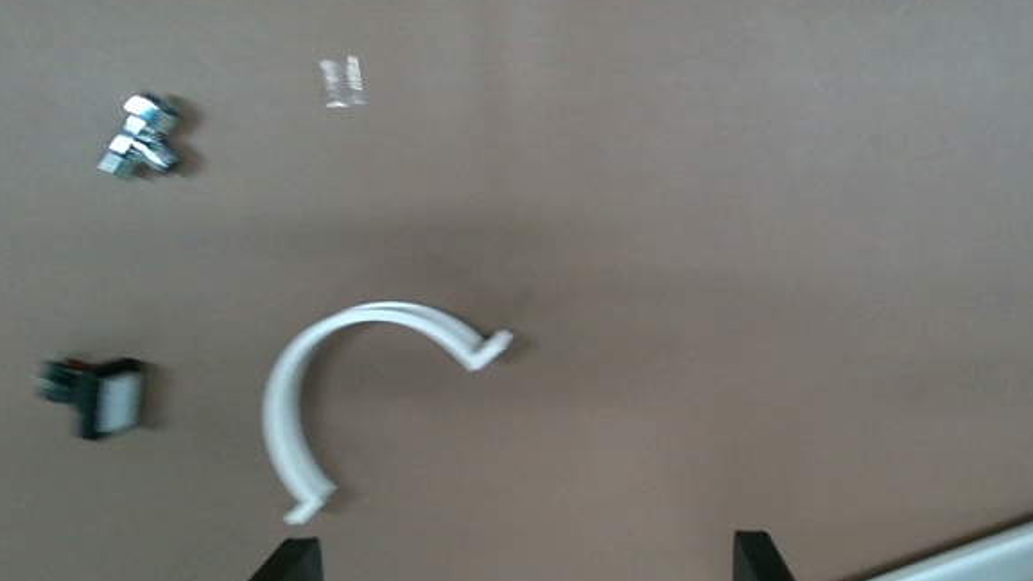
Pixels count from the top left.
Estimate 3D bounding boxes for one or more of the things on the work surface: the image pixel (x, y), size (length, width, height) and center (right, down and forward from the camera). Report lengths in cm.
white curved plastic part: [291, 458]; [19.9, 9.4, 2.0]; [-10.5, 6.0, 47.2] cm

